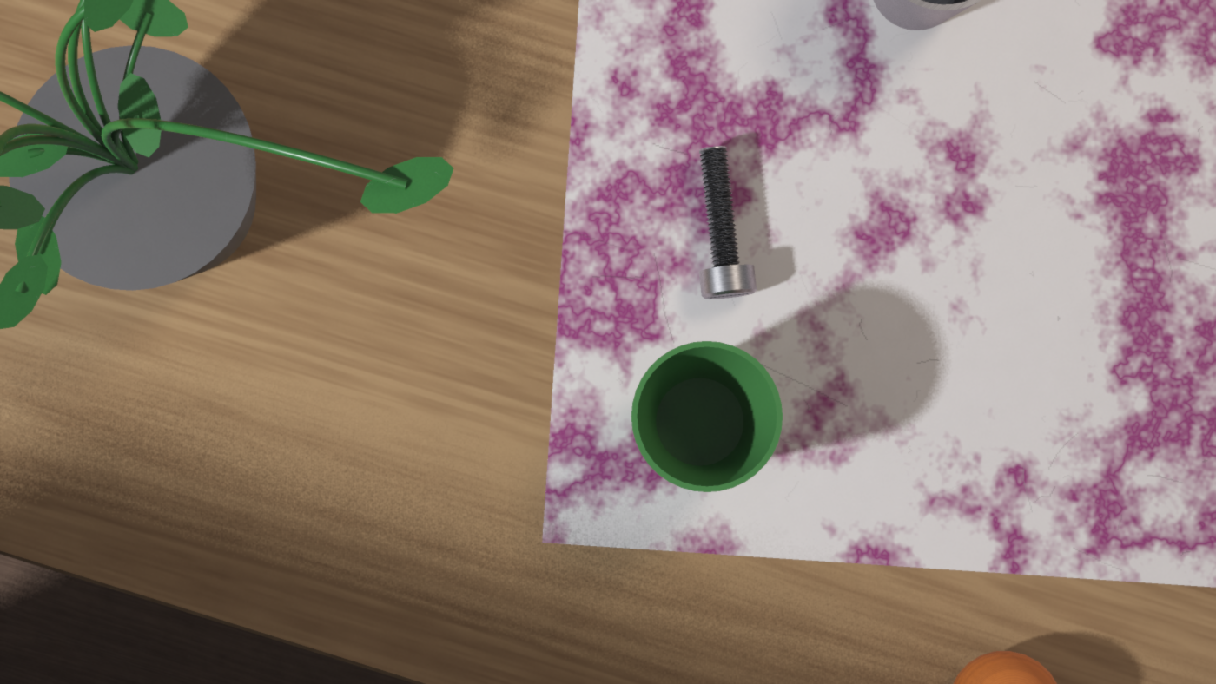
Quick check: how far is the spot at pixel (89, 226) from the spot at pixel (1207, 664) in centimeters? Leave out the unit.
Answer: 64.1
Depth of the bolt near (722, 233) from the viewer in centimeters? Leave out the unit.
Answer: 113.3
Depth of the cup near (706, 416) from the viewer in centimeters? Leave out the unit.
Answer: 114.2
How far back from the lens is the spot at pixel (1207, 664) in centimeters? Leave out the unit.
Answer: 113.7
